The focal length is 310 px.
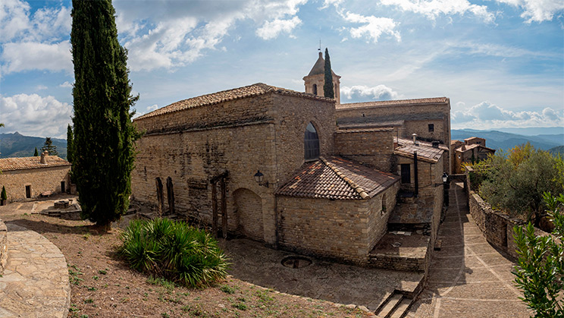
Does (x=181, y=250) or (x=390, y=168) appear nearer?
(x=181, y=250)

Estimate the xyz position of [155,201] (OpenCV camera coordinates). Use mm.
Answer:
(-8397, 2824, 20812)

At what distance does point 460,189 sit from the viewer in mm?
30453

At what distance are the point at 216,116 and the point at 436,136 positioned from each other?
2516cm

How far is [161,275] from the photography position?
25.8 feet

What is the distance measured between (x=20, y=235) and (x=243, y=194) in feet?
28.5

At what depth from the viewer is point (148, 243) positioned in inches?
332

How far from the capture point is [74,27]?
11.0m

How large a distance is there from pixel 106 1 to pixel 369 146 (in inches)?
523

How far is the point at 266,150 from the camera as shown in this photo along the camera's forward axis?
540 inches

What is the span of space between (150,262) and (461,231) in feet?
57.6

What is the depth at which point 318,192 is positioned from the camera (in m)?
12.5

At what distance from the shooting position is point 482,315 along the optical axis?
919 cm

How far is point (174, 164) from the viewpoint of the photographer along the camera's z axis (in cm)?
1867

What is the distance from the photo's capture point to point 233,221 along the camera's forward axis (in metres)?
15.7

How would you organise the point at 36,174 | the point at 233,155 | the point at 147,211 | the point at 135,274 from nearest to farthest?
the point at 135,274 → the point at 233,155 → the point at 147,211 → the point at 36,174

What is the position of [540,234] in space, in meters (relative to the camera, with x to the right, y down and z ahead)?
(10.17, 2.96, 12.32)

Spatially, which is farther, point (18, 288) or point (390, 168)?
point (390, 168)

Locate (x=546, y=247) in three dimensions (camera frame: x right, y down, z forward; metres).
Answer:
(4.00, 1.33, 4.72)

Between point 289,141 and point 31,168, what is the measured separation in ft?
93.2

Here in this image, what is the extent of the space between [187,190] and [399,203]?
1164 cm

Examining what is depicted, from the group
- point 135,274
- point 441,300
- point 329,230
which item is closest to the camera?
point 135,274

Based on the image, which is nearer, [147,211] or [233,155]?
[233,155]
